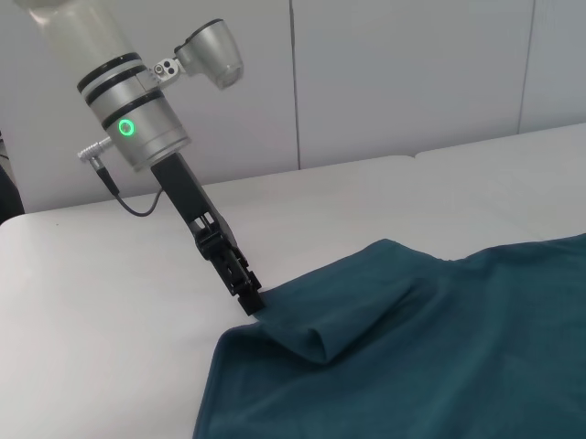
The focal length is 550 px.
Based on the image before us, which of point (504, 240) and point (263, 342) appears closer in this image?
point (263, 342)

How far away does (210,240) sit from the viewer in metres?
0.452

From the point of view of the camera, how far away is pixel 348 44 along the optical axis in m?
0.797

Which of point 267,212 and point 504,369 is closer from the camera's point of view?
point 504,369

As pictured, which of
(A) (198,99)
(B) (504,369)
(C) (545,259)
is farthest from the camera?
(A) (198,99)

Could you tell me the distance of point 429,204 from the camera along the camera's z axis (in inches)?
28.20

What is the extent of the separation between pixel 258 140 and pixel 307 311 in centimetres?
38.2

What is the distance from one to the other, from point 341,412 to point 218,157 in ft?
1.662

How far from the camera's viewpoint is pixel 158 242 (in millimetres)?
663

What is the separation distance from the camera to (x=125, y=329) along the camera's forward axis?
513mm

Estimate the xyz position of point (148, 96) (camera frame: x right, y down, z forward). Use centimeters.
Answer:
(-11.1, -9.2, 41.2)

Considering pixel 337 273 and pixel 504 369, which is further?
pixel 337 273

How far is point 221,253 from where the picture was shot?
18.10 inches

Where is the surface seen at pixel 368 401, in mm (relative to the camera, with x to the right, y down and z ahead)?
(51, 133, 411)

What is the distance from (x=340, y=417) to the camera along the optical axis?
398 mm

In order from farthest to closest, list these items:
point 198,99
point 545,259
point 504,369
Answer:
point 198,99 > point 545,259 > point 504,369

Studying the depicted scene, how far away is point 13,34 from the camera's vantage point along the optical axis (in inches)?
26.84

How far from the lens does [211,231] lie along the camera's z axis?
450mm

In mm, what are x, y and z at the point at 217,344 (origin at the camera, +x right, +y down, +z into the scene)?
(-67, 102, 459)

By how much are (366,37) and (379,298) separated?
0.447 meters

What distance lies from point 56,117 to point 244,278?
42.3cm

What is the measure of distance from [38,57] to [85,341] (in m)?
0.396

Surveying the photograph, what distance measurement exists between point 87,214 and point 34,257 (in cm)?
11.6
